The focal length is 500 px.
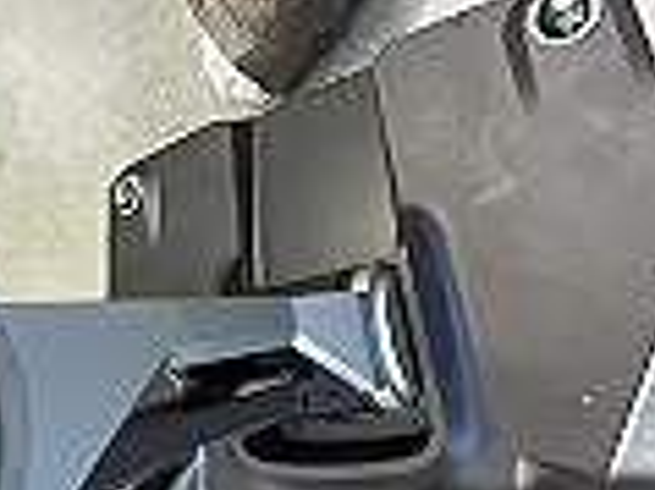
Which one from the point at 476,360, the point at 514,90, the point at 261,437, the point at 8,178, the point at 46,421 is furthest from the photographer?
the point at 8,178

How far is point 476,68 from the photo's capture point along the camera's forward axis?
18.48 inches

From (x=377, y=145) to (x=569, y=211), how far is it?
0.677 ft

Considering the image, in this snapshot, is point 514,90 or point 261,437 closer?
point 514,90

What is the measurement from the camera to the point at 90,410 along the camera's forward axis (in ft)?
0.564

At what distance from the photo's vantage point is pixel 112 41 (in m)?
1.084

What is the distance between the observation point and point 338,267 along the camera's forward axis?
20.78 inches

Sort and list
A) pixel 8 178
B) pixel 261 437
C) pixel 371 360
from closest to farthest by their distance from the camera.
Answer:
pixel 371 360
pixel 261 437
pixel 8 178

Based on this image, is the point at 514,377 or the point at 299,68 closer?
the point at 514,377

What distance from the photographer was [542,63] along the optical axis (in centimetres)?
44.2

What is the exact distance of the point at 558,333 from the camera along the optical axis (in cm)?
39.8

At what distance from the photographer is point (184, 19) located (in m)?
0.993

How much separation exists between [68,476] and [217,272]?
0.411 meters

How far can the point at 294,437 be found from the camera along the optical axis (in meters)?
0.514

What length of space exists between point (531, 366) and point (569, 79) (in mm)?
240

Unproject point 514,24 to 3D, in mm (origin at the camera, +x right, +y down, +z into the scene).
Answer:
(168, -199, 459)

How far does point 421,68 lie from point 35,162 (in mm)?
1056

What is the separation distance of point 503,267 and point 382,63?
9.65 inches

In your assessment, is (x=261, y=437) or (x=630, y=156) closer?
(x=630, y=156)

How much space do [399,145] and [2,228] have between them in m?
1.161

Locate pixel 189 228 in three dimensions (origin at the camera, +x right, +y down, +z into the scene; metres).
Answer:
(-0.172, -0.020, 0.610)

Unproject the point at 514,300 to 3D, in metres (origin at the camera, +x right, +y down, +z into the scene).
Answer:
(0.151, 0.045, 0.415)

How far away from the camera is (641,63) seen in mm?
409
